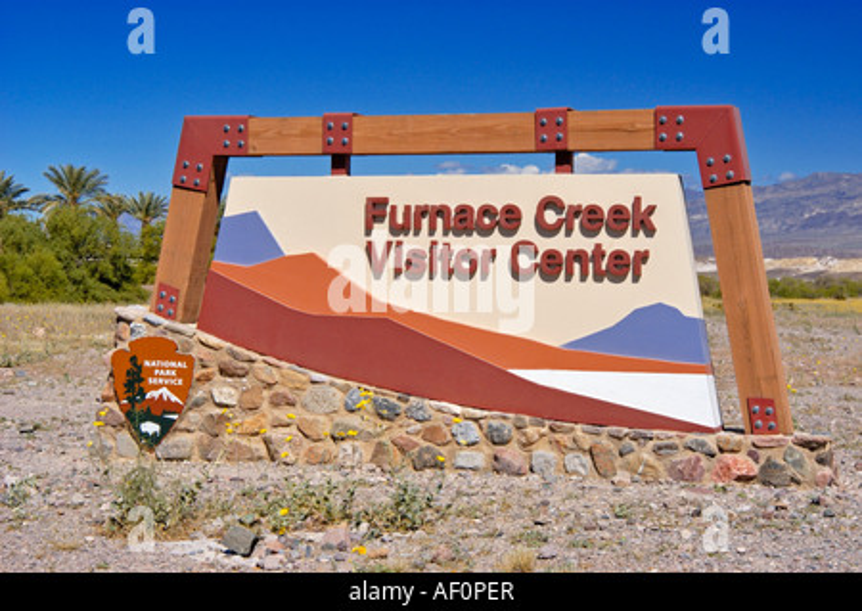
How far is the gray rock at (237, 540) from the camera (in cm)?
541.4
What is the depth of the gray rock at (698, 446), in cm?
716.8
